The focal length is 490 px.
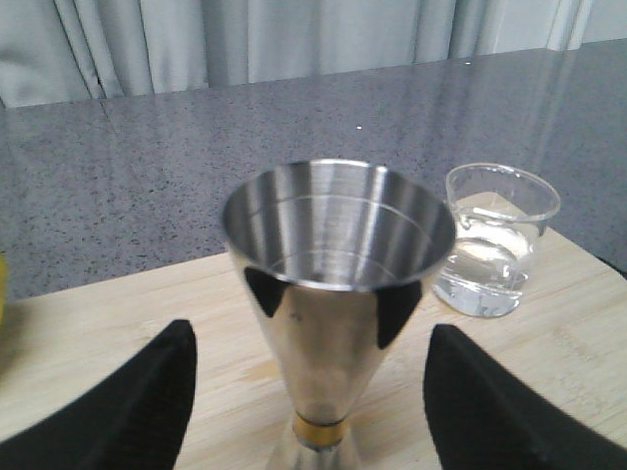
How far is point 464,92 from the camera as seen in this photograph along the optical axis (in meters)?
0.582

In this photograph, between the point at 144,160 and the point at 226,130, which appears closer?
the point at 144,160

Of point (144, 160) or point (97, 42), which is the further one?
point (97, 42)

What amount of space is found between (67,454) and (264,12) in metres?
0.549

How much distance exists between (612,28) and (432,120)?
0.555 metres

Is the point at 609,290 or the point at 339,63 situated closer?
the point at 609,290

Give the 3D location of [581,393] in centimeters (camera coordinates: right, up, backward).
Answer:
(11.0, -6.5, -20.7)

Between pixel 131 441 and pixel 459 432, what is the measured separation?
59mm

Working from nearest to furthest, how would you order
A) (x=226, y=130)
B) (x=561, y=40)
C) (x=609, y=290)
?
1. (x=609, y=290)
2. (x=226, y=130)
3. (x=561, y=40)

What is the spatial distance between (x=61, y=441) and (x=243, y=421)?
5.08 inches

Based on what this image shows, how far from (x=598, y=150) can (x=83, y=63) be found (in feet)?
1.642

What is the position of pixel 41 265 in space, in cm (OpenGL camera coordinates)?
(-15.5, -1.7, -28.5)

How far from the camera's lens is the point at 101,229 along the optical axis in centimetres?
31.7

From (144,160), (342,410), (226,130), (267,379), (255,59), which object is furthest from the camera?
(255,59)

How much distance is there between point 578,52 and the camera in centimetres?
76.2

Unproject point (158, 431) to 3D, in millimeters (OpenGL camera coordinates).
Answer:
(-27, -34, -88)

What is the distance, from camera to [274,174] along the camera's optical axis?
0.111 metres

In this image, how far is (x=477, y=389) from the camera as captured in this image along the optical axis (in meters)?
0.088

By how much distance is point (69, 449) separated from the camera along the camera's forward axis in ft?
0.216

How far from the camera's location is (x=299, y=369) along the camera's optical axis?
0.335 ft

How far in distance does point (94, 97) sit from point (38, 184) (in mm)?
182

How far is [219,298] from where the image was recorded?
244 millimetres

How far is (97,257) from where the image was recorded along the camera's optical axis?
29.3 cm
